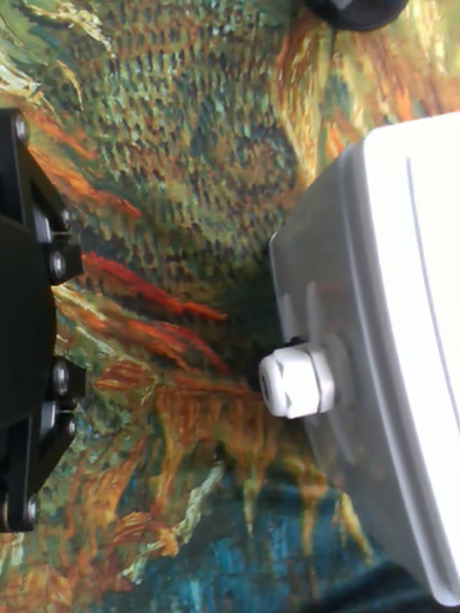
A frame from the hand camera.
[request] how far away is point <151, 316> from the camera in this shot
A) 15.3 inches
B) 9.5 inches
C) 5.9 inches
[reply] A
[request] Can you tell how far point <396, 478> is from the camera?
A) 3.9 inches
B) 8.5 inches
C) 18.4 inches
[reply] B
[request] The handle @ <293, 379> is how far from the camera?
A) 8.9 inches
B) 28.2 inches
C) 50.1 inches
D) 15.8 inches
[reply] A
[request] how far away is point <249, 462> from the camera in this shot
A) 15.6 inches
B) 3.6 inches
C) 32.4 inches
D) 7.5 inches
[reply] A
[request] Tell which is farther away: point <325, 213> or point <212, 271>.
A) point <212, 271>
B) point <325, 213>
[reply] A
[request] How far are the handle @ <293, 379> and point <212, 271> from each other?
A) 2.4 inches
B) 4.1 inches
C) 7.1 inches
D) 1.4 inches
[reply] C
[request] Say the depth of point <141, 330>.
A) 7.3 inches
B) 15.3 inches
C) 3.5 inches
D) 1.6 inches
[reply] B
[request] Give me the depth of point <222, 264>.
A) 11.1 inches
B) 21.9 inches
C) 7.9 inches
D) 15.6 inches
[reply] D
